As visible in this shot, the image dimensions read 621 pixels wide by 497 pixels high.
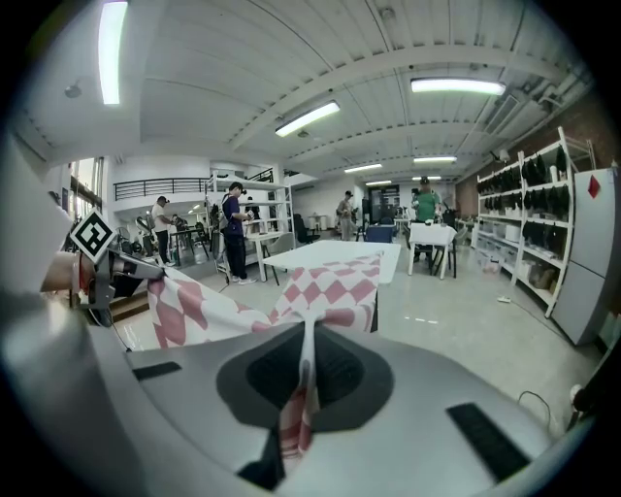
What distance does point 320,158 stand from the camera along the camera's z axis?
4284 mm

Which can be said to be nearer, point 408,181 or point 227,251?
point 227,251

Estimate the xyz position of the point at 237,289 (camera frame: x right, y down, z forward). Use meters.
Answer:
(-1.216, 0.638, 2.116)

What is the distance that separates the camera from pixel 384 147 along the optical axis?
11.161 ft

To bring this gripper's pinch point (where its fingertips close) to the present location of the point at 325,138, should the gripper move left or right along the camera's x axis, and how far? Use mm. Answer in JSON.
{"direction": "right", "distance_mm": 290}

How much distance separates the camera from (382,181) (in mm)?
5416

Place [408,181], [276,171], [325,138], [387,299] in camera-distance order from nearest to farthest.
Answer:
1. [387,299]
2. [325,138]
3. [276,171]
4. [408,181]

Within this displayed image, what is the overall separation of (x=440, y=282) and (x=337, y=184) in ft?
16.422

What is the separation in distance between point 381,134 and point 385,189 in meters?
3.177

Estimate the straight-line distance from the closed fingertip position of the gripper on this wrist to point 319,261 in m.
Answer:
0.681

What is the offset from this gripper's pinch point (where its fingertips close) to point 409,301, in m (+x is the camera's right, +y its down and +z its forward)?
(1.145, 0.562, 1.390)

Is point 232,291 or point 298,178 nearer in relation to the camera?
point 232,291

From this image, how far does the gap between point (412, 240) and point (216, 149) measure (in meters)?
4.306

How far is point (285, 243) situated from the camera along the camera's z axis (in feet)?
6.999

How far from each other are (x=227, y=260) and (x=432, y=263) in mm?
3610

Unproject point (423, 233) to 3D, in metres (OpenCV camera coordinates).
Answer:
(1.589, -0.234, 1.821)

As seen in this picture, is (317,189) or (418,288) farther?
(317,189)

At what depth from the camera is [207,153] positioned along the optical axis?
260.9 centimetres

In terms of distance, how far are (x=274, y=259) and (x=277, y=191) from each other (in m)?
3.679

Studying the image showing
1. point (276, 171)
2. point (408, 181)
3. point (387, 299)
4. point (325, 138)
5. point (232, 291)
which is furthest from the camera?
point (408, 181)

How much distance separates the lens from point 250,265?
3.252 metres

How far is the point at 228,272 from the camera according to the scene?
96.05 inches

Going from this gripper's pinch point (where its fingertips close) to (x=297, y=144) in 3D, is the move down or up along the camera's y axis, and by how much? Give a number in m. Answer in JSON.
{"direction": "up", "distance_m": 2.757}

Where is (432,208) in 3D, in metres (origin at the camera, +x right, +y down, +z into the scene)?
(2.254, -0.790, 2.280)

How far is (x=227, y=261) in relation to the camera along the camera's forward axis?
2.386 m

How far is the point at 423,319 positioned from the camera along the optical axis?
1.170 metres

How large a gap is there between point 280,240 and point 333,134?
2868 mm
